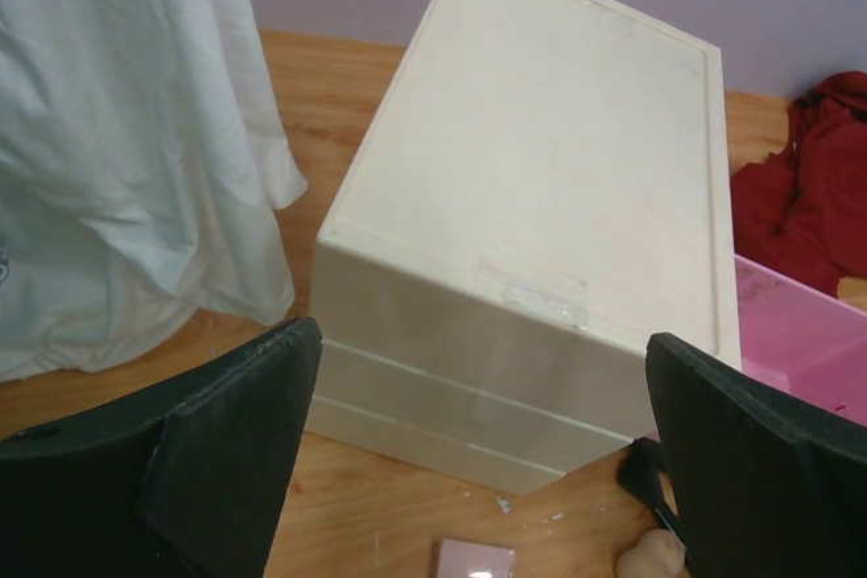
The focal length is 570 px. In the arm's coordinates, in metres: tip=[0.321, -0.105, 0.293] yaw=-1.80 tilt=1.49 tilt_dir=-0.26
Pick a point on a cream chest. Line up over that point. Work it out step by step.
Cream chest: at (535, 143)
Spot straight below the gripper: (358, 530)
Gap right in the picture ≈ 0.035 m
Gap up in the picture ≈ 0.124 m
Picture right, in the arm's axes = (cos(yaw), sin(yaw)) = (cos(-1.80), sin(-1.80)) = (-0.227, -0.974)
Picture up, in the arm's axes = (-sin(yaw), cos(yaw)) = (0.974, -0.227)
Move = gap right * picture right + gap up * picture up = 0.035 * (-0.227, -0.974) + 0.124 * (0.974, -0.227) = (0.113, -0.062) m
New position = tip + move = (0.321, -0.105) + (0.113, -0.062) = (0.434, -0.167) m
Length of the move = sqrt(0.113^2 + (-0.062)^2) = 0.129 m
Already lined up (within 0.02 m)? 0.129 >= 0.02, so no
